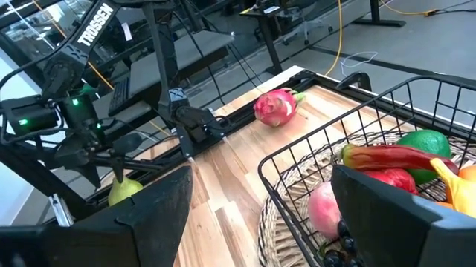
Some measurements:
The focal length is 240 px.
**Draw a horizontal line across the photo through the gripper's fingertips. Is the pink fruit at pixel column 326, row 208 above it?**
No.

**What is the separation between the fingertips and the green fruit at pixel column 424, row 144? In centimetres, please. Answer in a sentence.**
The green fruit at pixel column 424, row 144 is 32.4 cm away.

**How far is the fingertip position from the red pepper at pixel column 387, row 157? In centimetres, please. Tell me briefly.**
About 27.7 cm.

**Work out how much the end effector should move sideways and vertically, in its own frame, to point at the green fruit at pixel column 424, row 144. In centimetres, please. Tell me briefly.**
Move the gripper 23.9 cm right and 7.5 cm down.

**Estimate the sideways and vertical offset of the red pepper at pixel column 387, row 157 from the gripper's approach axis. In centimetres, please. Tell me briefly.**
Go 18.1 cm right and 8.7 cm down.

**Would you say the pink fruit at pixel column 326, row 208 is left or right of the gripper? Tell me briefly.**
Looks like right.

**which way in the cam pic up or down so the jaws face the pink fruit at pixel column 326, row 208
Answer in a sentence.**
Go down to aim at the pink fruit at pixel column 326, row 208.

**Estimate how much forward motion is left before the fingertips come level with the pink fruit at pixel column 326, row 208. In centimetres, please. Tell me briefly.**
Something like 16.6 cm.

